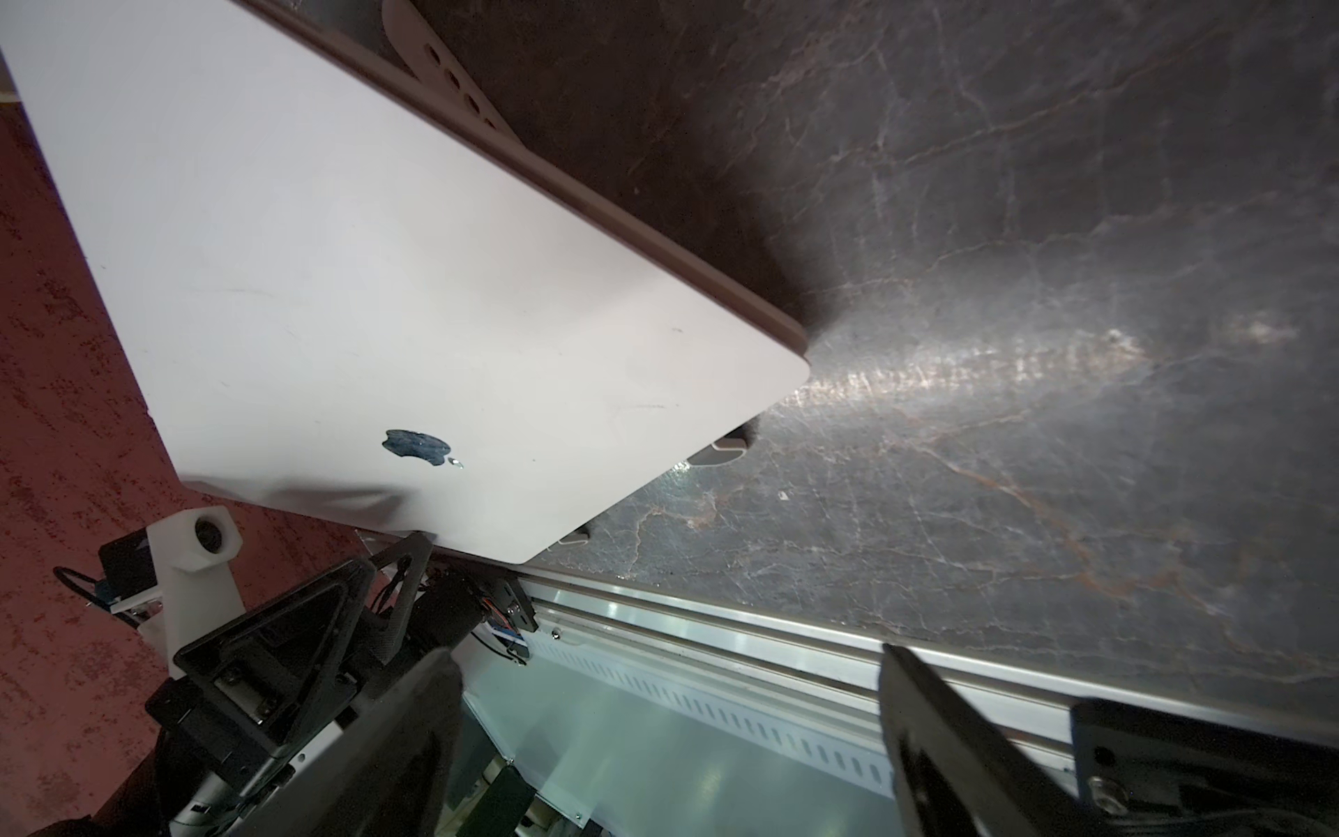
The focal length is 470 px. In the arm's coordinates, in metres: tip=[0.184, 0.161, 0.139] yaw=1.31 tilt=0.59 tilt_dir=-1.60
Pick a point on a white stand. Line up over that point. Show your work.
White stand: pixel (439, 63)
Spot straight below the gripper: (848, 382)
Gap right in the image ≈ -0.205 m
Gap up in the image ≈ 0.100 m
Image right, in the arm's axes = (cos(yaw), sin(yaw)) = (cos(1.31), sin(1.31)) = (0.258, 0.966)
Image up, in the arm's axes = (-sin(yaw), cos(yaw)) = (-0.966, 0.258)
Move = gap right × image right + gap up × image up = -0.205 × (0.258, 0.966) + 0.100 × (-0.966, 0.258) = (-0.149, -0.172) m
Target = tip + move = (0.184, 0.161) + (-0.149, -0.172) = (0.035, -0.011) m
Length of the move = √((-0.149)² + (-0.172)²) = 0.228 m
Lined up before the move (within 0.02 m)? 0.228 ≥ 0.02, so no
